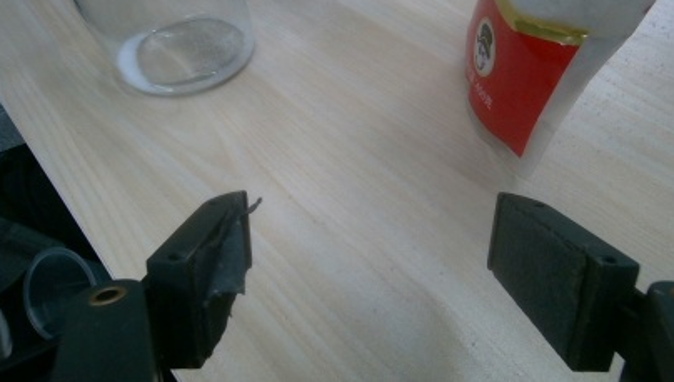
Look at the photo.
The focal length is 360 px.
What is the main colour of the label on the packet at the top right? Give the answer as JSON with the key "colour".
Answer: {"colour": "red"}
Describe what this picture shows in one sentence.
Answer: A gripper's two dark jaws are open over a light tabletop, with a clear round container and a partly visible packet near the top edge.
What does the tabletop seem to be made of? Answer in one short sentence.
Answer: It seems to be made of wood or a wood-look laminate.
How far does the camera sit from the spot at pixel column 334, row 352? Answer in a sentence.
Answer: Looking through the camera, the spot at pixel column 334, row 352 is about 11.8 centimeters away.
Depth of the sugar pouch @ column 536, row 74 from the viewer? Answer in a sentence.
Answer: The distance between the lens and the sugar pouch @ column 536, row 74 is 12.4 centimeters.
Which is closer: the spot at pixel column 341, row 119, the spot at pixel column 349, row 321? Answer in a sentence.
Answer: Depth-wise, of the spot at pixel column 341, row 119 and the spot at pixel column 349, row 321, the nearer is the spot at pixel column 349, row 321.
